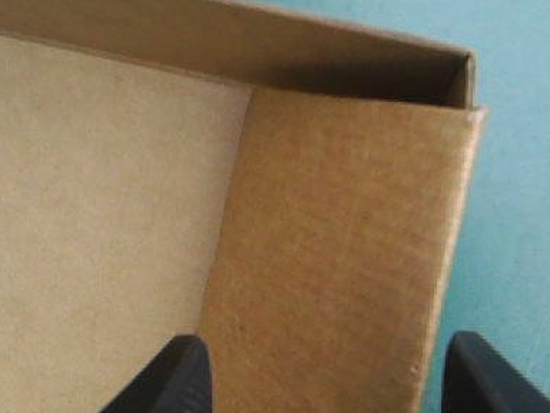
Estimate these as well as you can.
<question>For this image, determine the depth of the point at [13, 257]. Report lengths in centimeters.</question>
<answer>25.8</answer>
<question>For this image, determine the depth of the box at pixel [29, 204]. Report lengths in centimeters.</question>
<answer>25.6</answer>
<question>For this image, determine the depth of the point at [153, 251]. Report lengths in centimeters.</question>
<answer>25.1</answer>
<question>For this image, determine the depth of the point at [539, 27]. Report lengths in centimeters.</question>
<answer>23.9</answer>
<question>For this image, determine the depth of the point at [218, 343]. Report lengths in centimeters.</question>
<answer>22.5</answer>
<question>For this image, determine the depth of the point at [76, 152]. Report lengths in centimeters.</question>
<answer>25.4</answer>
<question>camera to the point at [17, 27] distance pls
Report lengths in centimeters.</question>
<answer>24.1</answer>
